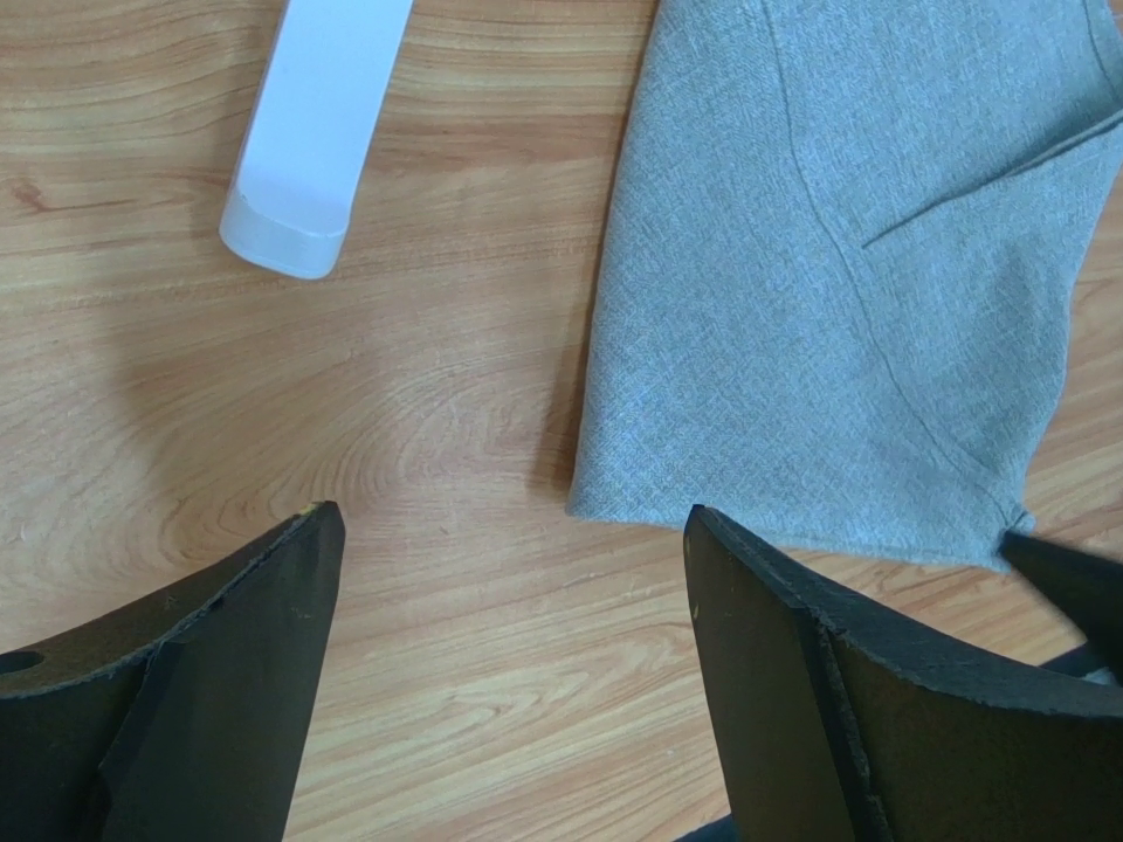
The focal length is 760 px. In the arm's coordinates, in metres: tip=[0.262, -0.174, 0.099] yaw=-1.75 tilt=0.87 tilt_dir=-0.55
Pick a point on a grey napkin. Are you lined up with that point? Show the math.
Grey napkin: pixel (876, 144)
Spot straight below the gripper: (395, 466)
Error right in the picture ≈ 0.191 m
Error up in the picture ≈ 0.120 m
Picture right, in the arm's axes = (cos(yaw), sin(yaw)) = (cos(-1.75), sin(-1.75)) = (-0.178, -0.984)
Picture up, in the arm's axes = (-sin(yaw), cos(yaw)) = (0.984, -0.178)
Move = error right * picture right + error up * picture up = 0.191 * (-0.178, -0.984) + 0.120 * (0.984, -0.178) = (0.084, -0.209) m
Goal = tip + move = (0.262, -0.174) + (0.084, -0.209) = (0.346, -0.383) m
Length of the move = sqrt(0.084^2 + (-0.209)^2) = 0.225 m
Lined up (within 0.02 m)? 0.225 >= 0.02, so no
